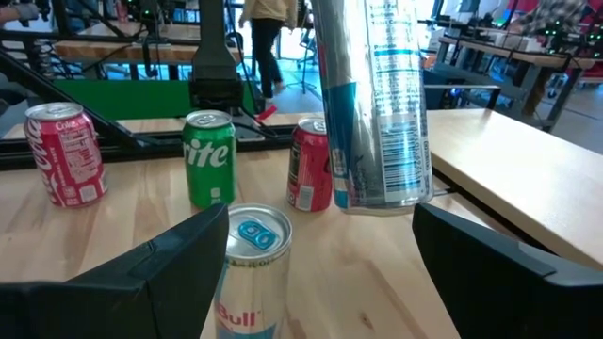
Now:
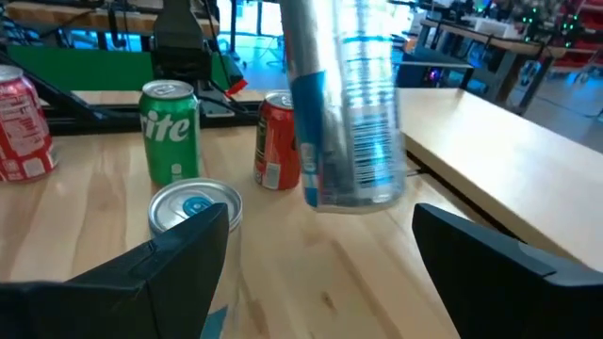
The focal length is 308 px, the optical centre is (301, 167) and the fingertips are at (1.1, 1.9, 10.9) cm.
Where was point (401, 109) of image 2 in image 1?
[428, 130]
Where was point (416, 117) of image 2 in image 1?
[443, 137]
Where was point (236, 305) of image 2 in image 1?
[281, 324]
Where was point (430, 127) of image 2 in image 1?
[457, 147]
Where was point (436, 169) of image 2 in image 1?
[466, 187]
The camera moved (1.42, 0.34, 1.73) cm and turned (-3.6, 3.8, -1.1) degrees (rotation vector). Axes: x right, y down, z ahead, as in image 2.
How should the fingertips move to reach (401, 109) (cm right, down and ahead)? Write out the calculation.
Same point in image 1: (428, 130)
Lens distortion: small
With the camera's turn undone = (428, 130) rotated by (3.6, -3.8, 1.1) degrees = (407, 114)
Parallax in x = 407 − 401 = 6 px, too small to triangulate
Depth by eye ≈ 32.8 cm
Right of the camera ≈ 10.8 cm
Down from the camera ≈ -6.2 cm
From the fingertips = (right, down, depth) − fingertips = (10.8, -6.2, 32.8) − (1.1, 1.9, 10.9) = (9.7, -8.1, 21.9) cm
Would closing now pinch that exact spot? no
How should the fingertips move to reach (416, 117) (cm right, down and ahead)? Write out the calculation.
Same point in image 1: (443, 137)
Lens distortion: small
With the camera's turn undone = (443, 137) rotated by (3.6, -3.8, 1.1) degrees = (421, 121)
Parallax in x = 421 − 416 = 5 px, too small to triangulate
Depth by eye ≈ 31.5 cm
Right of the camera ≈ 11.9 cm
Down from the camera ≈ -5.2 cm
From the fingertips = (right, down, depth) − fingertips = (11.9, -5.2, 31.5) − (1.1, 1.9, 10.9) = (10.8, -7.1, 20.6) cm
Would closing now pinch that exact spot? no
